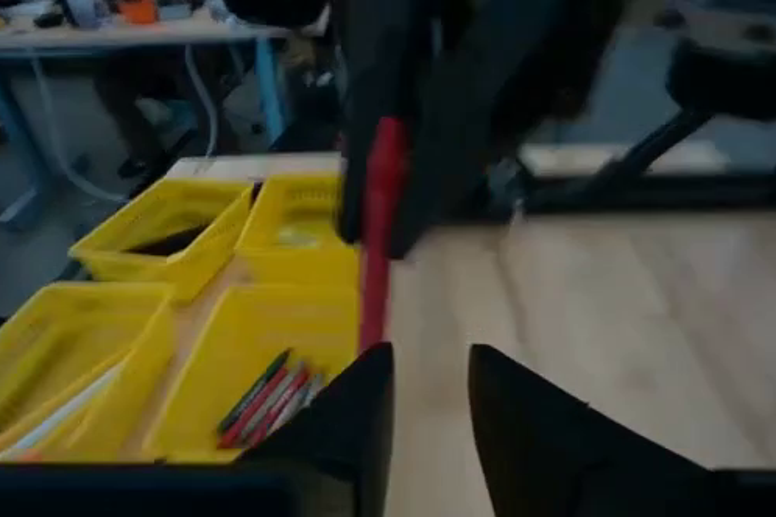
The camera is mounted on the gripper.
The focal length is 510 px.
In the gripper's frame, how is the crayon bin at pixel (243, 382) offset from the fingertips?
Left by 0.126 meters; down by 0.146 meters; forward by 0.240 meters
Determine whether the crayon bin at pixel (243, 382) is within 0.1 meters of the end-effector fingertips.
Nope
